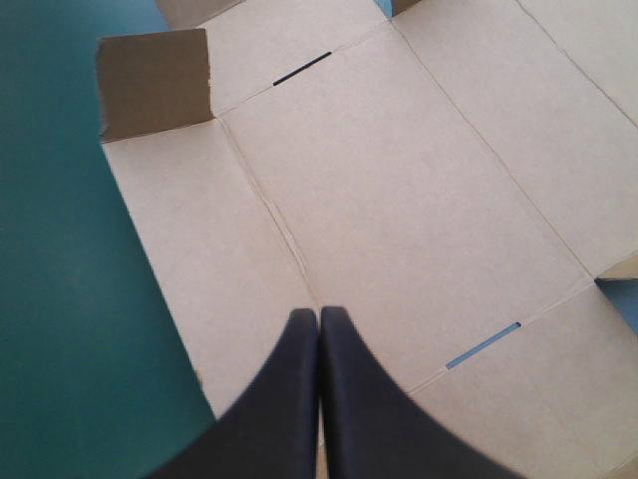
Q1. how far away is the spot at column 415, row 156 from the camera in this shot
A1. 40.3 centimeters

Q2. Estimate the extra distance from the camera to the spot at column 56, row 25 compared with the spot at column 261, row 406.
A2. 43.2 centimeters

Q3. Distance from the spot at column 261, row 406 to the spot at column 608, row 106?
A3. 41.3 centimeters

